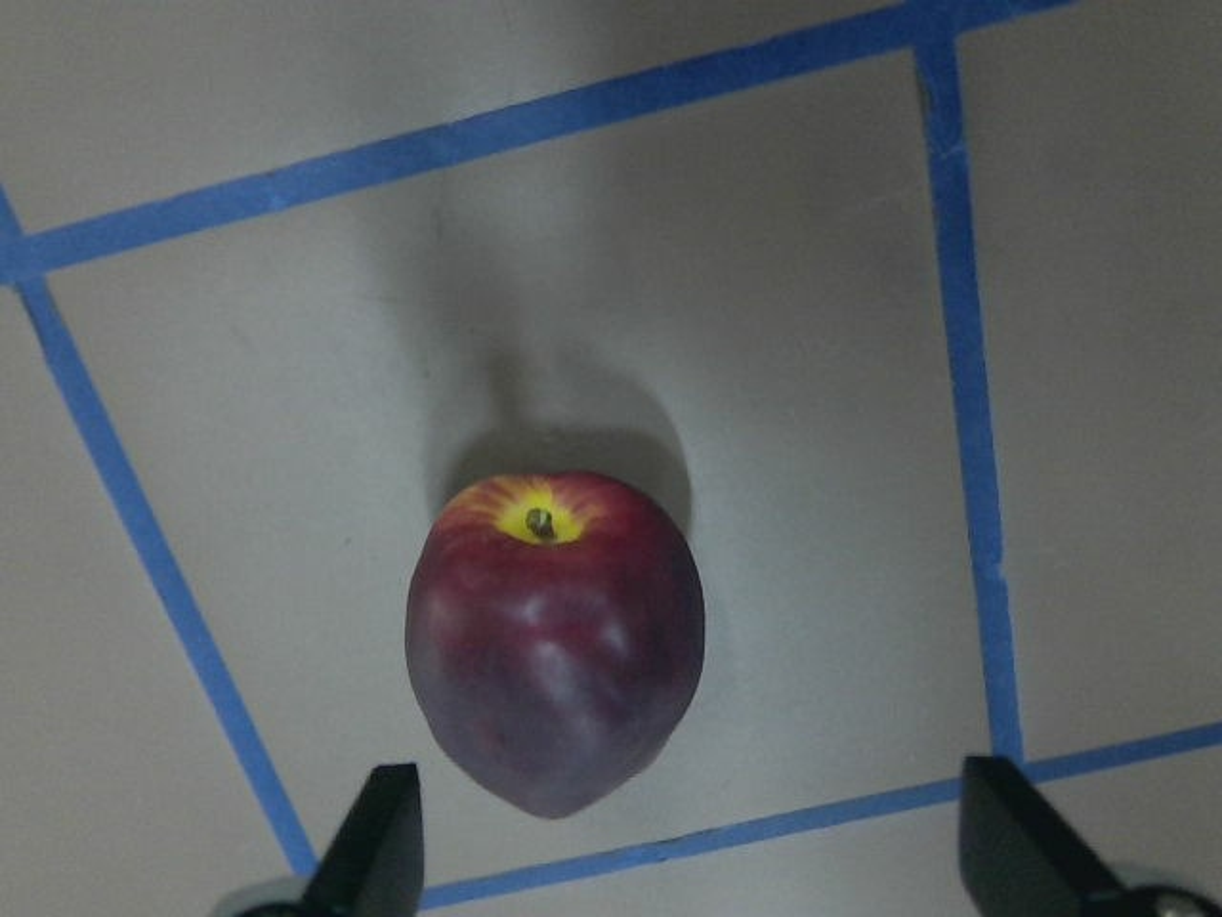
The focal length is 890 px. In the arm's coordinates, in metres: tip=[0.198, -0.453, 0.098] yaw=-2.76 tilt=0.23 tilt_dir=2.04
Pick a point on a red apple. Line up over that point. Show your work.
Red apple: pixel (558, 602)
Spot straight below the gripper: (666, 645)
Offset right in the image: about -0.025 m
Offset up in the image: about 0.013 m
Image right, in the arm's axes = (cos(yaw), sin(yaw)) = (cos(-2.76), sin(-2.76)) = (-0.928, -0.372)
Image up, in the arm's axes = (-sin(yaw), cos(yaw)) = (0.372, -0.928)
Move = offset right * image right + offset up * image up = -0.025 * (-0.928, -0.372) + 0.013 * (0.372, -0.928) = (0.028, -0.003) m
Goal = tip + move = (0.198, -0.453) + (0.028, -0.003) = (0.226, -0.456) m
Length of the move = sqrt(0.028^2 + (-0.003)^2) = 0.028 m
Lined up to begin with (within 0.02 m)? 0.028 >= 0.02, so no
